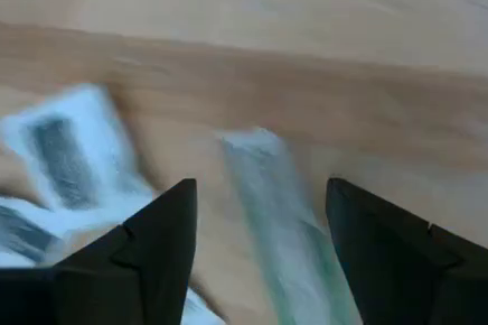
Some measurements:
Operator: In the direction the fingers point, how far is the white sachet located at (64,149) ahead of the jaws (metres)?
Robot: Roughly 0.024 m.
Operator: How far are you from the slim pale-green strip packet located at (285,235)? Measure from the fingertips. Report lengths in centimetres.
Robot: 2.1 cm, roughly.
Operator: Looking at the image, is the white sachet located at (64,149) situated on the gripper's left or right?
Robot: That's left.
